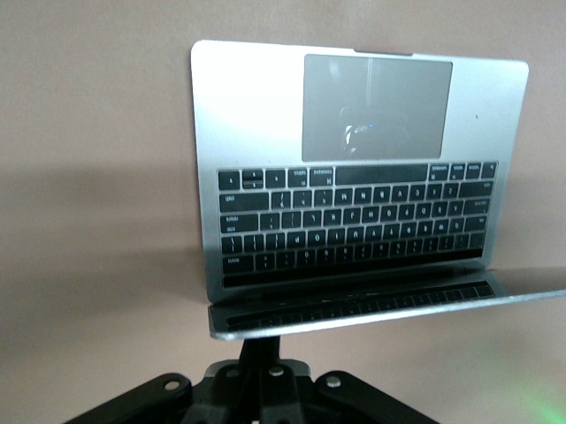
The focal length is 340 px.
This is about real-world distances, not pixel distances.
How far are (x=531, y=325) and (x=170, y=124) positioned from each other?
1.588 ft

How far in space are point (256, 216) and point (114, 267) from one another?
122 mm

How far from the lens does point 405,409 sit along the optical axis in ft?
0.314

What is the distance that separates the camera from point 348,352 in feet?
1.206

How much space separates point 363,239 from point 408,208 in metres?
0.053

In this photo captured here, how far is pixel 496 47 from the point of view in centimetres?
30.6

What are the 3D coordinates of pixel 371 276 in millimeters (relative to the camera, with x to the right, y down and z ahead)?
(85, 60, 339)

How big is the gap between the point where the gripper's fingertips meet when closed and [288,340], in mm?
191

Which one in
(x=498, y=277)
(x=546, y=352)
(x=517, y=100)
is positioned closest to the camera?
(x=517, y=100)

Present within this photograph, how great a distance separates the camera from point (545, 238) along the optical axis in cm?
39.0

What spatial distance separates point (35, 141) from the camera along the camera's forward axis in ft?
0.783

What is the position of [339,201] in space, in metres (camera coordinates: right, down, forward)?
(0.048, -0.012, 0.306)

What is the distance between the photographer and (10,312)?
268 mm

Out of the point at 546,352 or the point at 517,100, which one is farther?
the point at 546,352

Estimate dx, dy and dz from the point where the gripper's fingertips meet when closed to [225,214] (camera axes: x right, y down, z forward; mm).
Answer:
(-40, -64, 120)

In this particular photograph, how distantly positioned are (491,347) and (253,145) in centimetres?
39.0

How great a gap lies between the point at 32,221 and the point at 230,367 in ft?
0.727

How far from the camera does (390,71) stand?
11.16 inches

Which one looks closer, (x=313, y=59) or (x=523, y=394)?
(x=313, y=59)

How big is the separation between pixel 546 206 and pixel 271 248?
1.022 feet

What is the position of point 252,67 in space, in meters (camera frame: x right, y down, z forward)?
(-0.025, -0.111, 0.255)

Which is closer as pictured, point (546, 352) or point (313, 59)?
point (313, 59)

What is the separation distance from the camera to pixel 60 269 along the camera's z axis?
0.879 feet

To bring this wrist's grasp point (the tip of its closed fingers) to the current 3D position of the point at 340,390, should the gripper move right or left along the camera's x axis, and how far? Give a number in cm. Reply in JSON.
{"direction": "right", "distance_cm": 2.7}

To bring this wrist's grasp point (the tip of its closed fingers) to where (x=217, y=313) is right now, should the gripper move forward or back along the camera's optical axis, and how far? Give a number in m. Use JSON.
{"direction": "forward", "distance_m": 0.128}

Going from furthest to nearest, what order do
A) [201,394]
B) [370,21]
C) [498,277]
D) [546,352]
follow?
[546,352]
[498,277]
[370,21]
[201,394]

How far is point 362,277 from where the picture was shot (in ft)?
1.104
